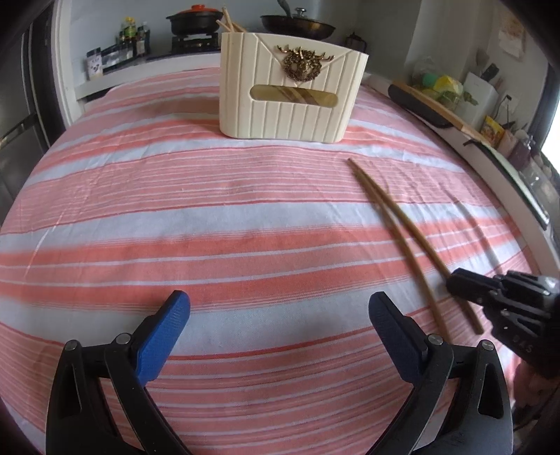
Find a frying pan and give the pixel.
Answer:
(298, 25)

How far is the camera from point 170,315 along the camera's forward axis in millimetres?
87

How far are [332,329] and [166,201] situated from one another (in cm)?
15.3

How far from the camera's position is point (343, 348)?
0.355 feet

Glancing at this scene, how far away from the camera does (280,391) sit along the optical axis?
9.0 centimetres

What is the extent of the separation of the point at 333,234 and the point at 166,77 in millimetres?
601

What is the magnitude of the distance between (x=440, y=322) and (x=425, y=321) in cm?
1.6

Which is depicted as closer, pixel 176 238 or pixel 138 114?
pixel 176 238

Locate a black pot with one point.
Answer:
[194, 19]

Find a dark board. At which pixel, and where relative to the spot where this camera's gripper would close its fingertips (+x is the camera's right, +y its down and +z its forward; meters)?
[417, 104], offset (0.390, -0.392, 0.302)

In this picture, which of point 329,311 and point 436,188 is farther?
point 436,188

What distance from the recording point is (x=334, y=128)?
23.2 cm

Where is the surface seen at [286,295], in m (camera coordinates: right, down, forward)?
(0.005, 0.038, 0.126)

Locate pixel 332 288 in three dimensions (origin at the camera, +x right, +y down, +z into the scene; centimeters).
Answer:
(3.5, 3.6, 13.2)

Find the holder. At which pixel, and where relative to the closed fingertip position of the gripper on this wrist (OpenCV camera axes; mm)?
(290, 104), offset (13, -170, 72)

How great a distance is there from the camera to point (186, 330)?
10.3cm

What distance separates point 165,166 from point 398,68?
1038 millimetres

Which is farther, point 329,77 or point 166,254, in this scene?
point 329,77

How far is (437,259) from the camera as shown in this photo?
158 millimetres

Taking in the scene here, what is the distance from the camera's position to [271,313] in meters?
0.12

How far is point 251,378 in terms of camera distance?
9.3 cm
